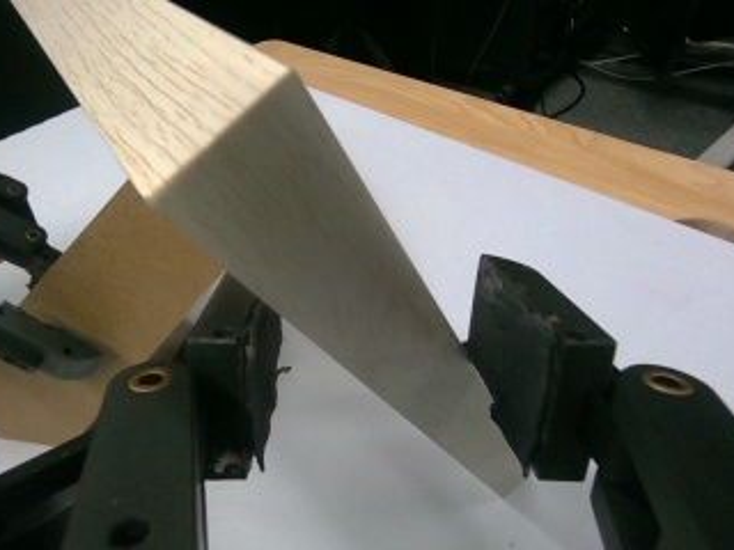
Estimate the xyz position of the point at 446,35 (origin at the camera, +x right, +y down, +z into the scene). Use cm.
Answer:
(23.0, -70.9, 149.0)

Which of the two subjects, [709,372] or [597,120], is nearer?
[709,372]

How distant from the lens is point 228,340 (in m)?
0.068

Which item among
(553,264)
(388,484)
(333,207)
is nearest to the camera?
(333,207)

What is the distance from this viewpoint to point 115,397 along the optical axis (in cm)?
6.1

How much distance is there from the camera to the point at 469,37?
1463mm

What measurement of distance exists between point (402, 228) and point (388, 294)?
0.249 metres

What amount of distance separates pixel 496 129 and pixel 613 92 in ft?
4.942

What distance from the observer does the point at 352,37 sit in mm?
1562

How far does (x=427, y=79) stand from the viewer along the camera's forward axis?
58.51 inches

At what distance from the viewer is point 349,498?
206mm

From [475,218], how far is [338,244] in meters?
0.270

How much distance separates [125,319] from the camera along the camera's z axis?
184mm

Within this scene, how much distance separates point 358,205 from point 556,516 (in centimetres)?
18.1

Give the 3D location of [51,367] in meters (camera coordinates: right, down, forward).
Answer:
(-0.115, 0.034, 0.173)

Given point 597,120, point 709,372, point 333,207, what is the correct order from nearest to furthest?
1. point 333,207
2. point 709,372
3. point 597,120

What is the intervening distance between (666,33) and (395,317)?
180.7cm

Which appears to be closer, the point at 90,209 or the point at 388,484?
the point at 388,484

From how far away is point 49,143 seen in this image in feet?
1.509

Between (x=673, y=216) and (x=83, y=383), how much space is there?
0.360m

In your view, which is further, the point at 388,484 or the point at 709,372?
the point at 709,372

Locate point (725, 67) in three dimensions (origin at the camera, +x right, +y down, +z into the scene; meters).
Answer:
(1.152, -0.671, 1.697)

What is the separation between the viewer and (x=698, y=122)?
1.522 metres
